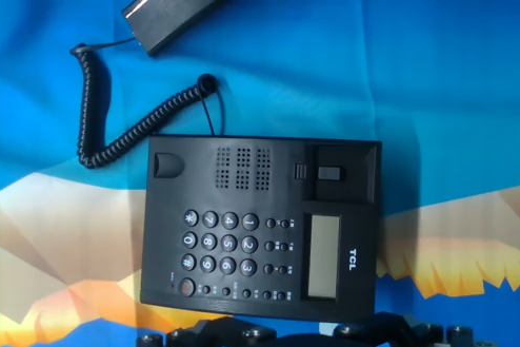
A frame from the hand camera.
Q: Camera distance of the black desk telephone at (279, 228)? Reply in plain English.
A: The black desk telephone at (279, 228) sits about 14.9 in away.
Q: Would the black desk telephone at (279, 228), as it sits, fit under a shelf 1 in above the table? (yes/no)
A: no
